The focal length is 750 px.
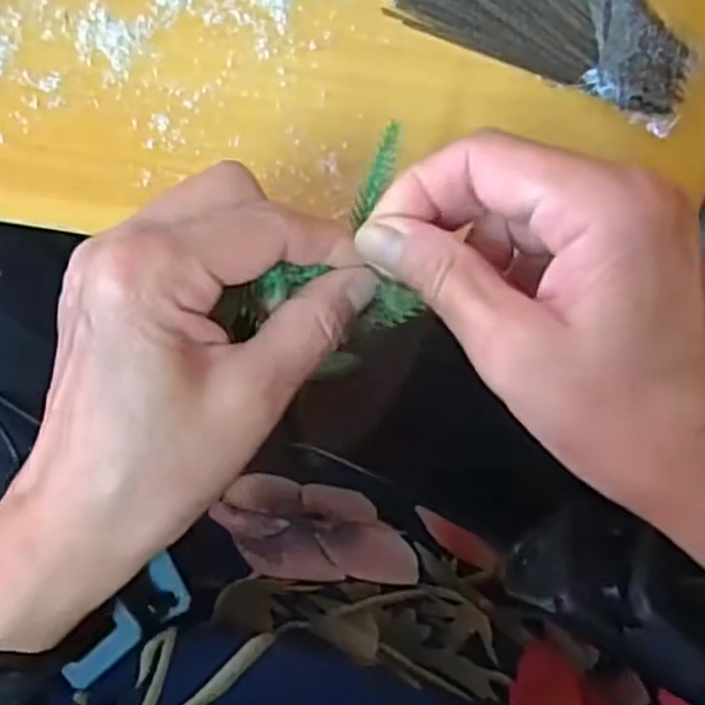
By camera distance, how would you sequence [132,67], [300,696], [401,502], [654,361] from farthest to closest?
1. [401,502]
2. [132,67]
3. [300,696]
4. [654,361]

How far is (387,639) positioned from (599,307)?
6.08 inches

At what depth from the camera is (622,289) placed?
0.608 ft

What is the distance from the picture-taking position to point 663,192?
191 millimetres

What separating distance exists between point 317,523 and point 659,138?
0.225 metres

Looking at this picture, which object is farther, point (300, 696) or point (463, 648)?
point (463, 648)

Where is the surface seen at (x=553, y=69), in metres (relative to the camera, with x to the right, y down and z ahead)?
(0.087, -0.124, 0.330)

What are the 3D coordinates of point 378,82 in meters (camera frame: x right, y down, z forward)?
(0.011, -0.122, 0.333)

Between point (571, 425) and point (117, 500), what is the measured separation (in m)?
0.117

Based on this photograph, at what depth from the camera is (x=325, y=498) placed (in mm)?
374

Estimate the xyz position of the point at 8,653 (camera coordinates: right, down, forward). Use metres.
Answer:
(-0.095, 0.083, 0.210)

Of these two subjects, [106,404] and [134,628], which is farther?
[134,628]

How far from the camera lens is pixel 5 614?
20.2cm

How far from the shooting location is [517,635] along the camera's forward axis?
0.309 meters

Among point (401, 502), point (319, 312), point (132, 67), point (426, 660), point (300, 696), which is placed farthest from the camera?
point (401, 502)

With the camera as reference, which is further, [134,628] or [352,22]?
[352,22]

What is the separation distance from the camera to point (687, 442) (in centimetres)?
18.7

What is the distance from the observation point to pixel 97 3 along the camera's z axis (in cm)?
32.4

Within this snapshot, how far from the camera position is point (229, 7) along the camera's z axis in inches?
12.88

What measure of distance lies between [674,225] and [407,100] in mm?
175

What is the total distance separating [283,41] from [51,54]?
107 mm

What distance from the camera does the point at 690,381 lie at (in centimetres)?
18.6

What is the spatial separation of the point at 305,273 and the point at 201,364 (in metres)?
0.050
